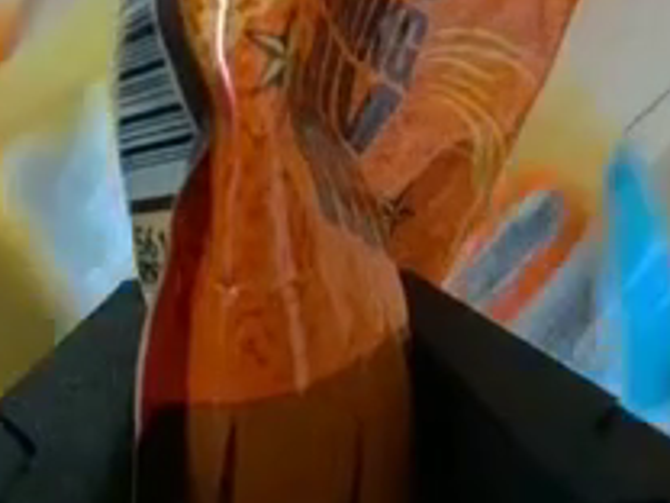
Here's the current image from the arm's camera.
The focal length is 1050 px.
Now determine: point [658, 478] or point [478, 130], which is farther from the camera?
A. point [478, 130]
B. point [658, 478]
A
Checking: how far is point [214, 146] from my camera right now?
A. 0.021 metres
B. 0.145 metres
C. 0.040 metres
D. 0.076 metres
D
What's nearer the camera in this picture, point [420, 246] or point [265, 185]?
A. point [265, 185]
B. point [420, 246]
A
